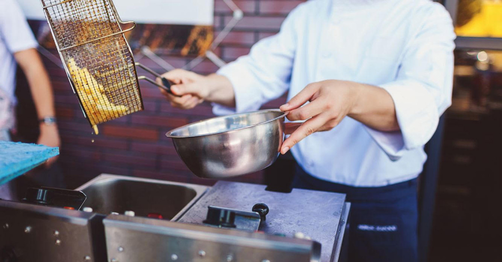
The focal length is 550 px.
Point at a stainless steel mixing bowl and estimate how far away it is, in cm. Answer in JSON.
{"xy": [231, 143], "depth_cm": 97.1}
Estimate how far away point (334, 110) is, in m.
1.077
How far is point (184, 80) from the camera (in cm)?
138.7
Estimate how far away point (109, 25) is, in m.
1.063
